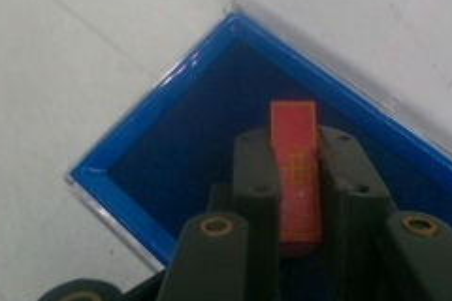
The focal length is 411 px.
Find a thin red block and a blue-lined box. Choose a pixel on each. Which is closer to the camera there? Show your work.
Thin red block: pixel (294, 168), depth: about 9.5 cm
Blue-lined box: pixel (168, 155), depth: about 13.5 cm
Depths: 9.5 < 13.5
Closer to the camera: thin red block
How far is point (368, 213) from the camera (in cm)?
7.5
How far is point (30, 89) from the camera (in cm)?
16.2
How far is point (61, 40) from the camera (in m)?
0.169
